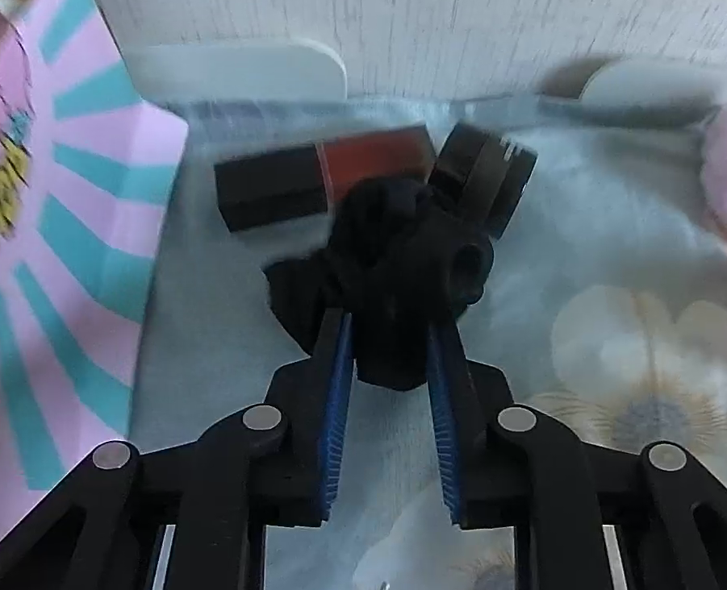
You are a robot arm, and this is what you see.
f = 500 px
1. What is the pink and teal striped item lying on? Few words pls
the floral cloth
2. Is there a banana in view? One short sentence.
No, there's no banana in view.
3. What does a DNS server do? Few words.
translates domain names to IP addresses
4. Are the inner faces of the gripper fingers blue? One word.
Yes
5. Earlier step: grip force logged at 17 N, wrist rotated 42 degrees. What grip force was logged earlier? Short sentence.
The logged grip force was 17 N.
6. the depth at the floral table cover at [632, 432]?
17.4 cm
